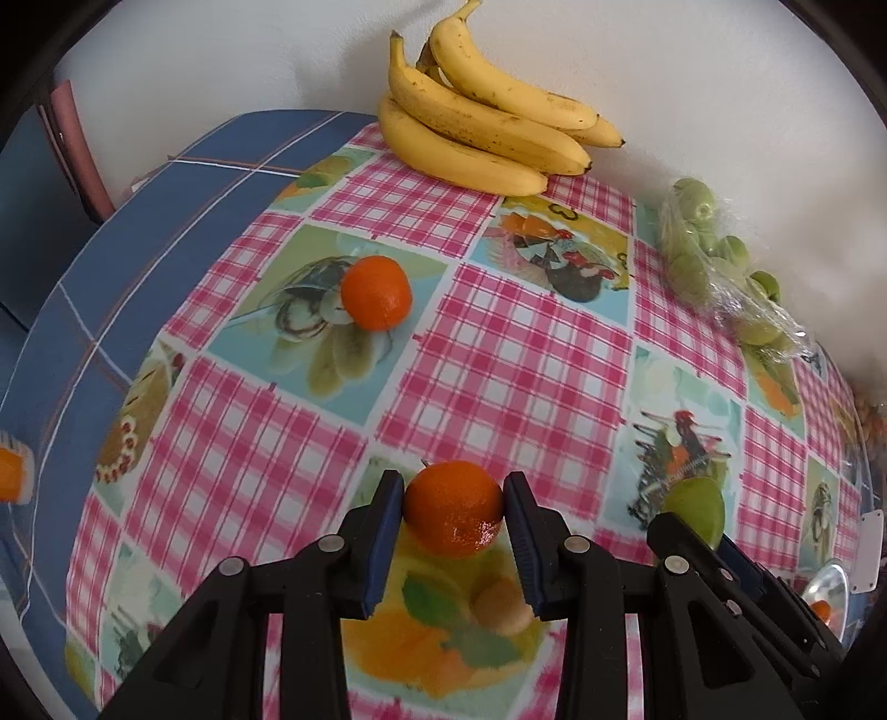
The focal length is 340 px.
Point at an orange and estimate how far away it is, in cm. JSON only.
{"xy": [454, 506], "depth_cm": 10.9}
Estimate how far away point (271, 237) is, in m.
0.206
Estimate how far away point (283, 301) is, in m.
0.187
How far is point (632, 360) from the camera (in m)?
0.196
